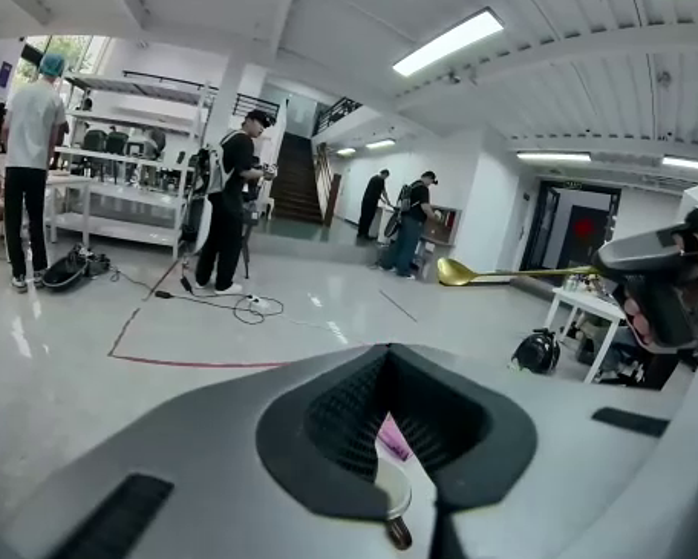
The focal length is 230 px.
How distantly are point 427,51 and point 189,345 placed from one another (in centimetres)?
275.2

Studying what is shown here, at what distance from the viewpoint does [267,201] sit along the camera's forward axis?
439.4 centimetres

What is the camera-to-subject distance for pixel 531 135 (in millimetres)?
2522

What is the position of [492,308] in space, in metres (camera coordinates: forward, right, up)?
(2.935, 2.012, -0.486)

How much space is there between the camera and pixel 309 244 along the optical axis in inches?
138.61

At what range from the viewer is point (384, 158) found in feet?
16.088

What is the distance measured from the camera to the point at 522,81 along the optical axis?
58.49 inches

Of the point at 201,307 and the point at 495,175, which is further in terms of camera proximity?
the point at 495,175

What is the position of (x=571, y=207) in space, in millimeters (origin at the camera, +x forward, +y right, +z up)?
(3964, 5547, 1574)

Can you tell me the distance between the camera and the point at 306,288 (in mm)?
2558

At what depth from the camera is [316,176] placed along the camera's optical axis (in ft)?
16.667

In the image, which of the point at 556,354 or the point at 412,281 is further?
the point at 412,281

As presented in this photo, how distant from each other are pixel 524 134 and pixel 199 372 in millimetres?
4840

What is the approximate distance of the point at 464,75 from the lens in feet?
5.523

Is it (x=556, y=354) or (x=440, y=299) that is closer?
(x=556, y=354)

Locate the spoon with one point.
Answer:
(513, 271)

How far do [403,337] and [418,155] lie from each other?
372.0cm

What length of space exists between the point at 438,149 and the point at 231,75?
3.562m
